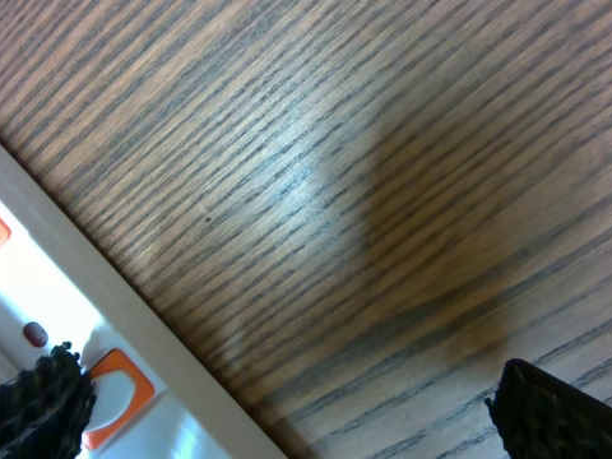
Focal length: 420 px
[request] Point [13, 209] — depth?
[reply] 10.6 centimeters.
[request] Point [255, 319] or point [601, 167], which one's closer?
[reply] Closer: point [601, 167]
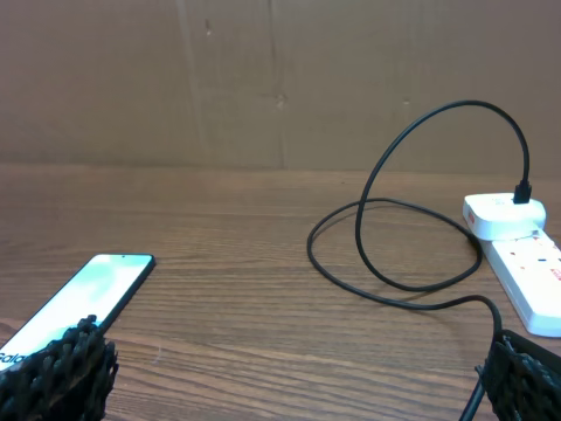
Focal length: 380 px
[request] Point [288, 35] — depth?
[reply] 54.7 centimeters.
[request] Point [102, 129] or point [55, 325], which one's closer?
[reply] Closer: point [55, 325]
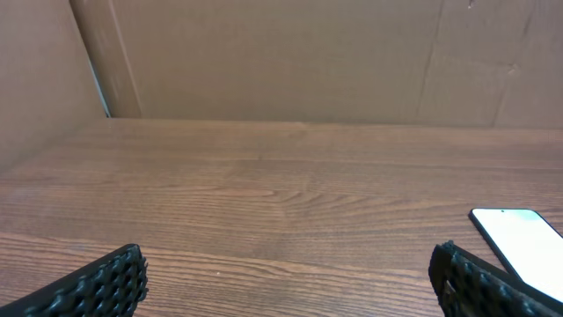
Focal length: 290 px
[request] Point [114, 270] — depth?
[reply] 7.6 centimeters.
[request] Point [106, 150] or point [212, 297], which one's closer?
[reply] Closer: point [212, 297]
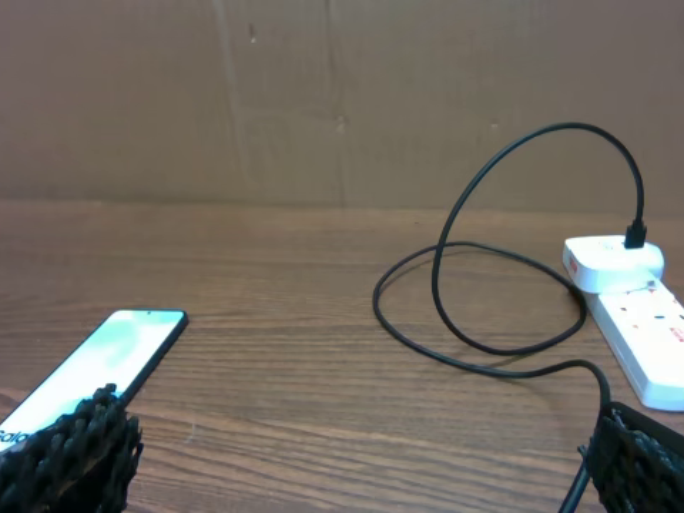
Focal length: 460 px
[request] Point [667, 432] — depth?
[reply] 7.3 centimeters.
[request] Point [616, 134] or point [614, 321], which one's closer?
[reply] Closer: point [614, 321]
